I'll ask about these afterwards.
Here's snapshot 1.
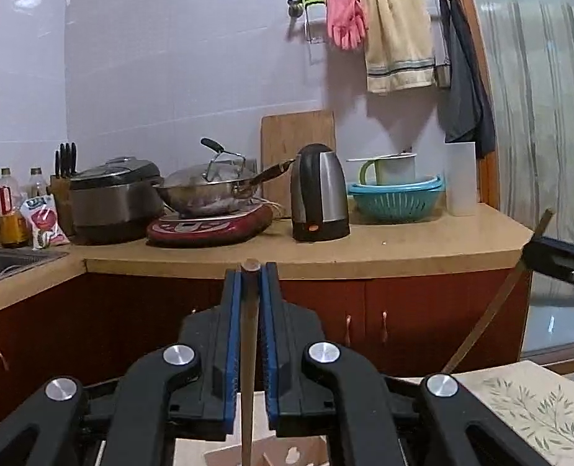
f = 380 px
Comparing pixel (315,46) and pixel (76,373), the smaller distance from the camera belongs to pixel (76,373).
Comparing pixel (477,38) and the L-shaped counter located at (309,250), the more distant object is pixel (477,38).
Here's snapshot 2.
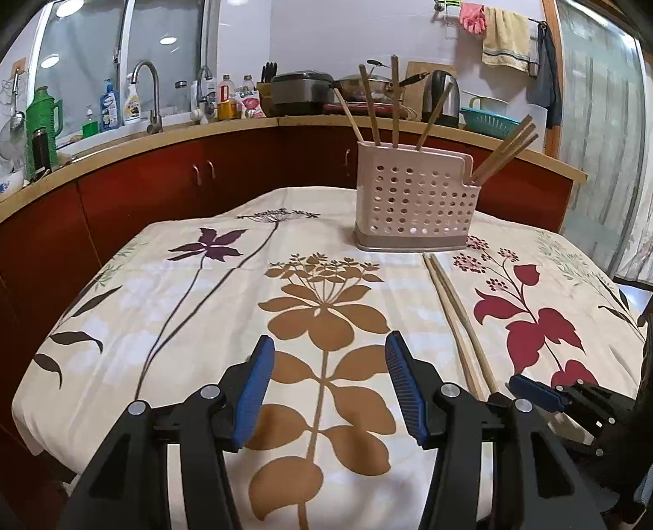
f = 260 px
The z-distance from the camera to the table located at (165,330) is 0.226 m.
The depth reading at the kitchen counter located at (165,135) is 0.564 m.
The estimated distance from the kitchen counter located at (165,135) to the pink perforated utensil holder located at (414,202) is 0.674 m.
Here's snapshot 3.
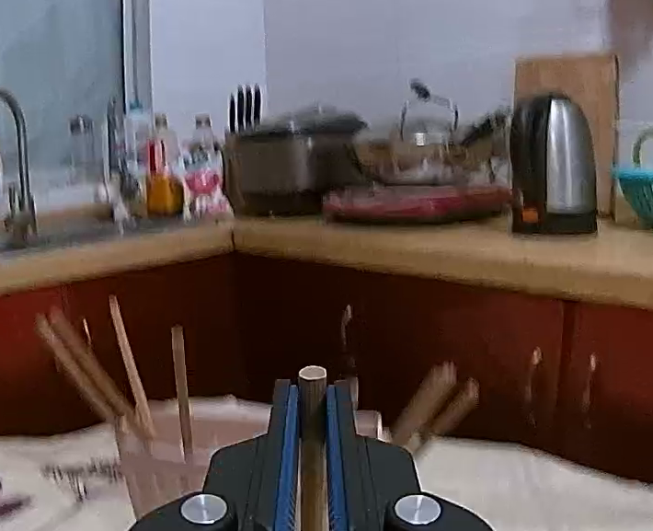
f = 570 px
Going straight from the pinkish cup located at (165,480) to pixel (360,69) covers 1.432 m.
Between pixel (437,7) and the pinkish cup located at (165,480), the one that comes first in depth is the pinkish cup located at (165,480).
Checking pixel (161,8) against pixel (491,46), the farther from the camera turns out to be pixel (161,8).
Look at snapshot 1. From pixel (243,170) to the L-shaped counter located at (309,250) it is 0.312 m.
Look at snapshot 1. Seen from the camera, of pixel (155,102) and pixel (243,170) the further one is pixel (155,102).
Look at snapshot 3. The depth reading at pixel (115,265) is 0.992 m.
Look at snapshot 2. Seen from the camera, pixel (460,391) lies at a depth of 0.073 m.
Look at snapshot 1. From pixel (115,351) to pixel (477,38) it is 1.517 m.
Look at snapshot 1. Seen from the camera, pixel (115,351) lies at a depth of 0.980 m.
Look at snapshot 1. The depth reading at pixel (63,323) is 0.837 m.
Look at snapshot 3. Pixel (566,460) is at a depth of 0.702 m.
